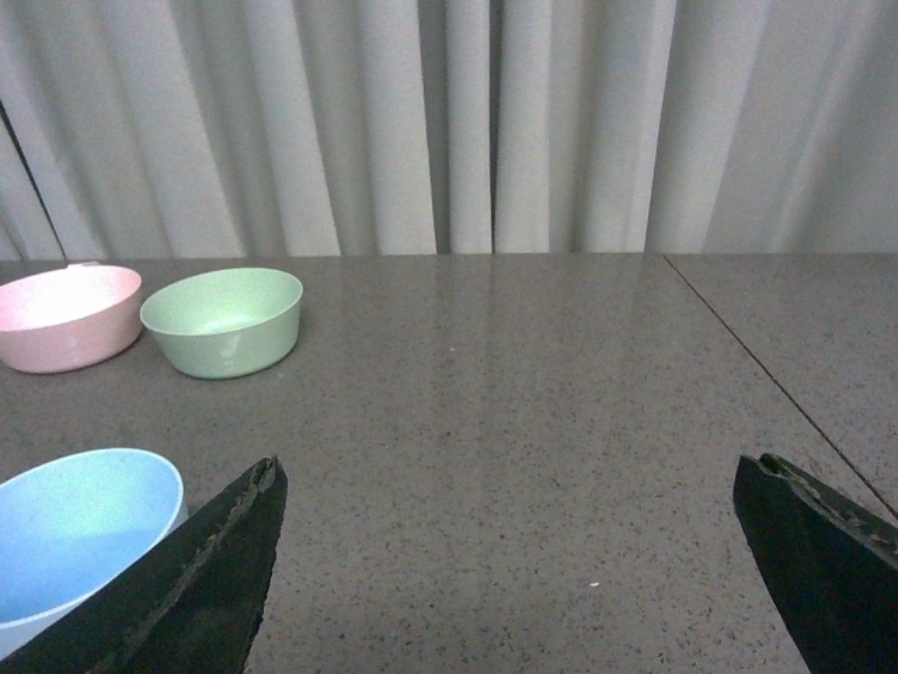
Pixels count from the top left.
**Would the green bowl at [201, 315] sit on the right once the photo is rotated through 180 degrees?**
yes

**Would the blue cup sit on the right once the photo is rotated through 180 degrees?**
yes

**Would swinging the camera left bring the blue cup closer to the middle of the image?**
yes

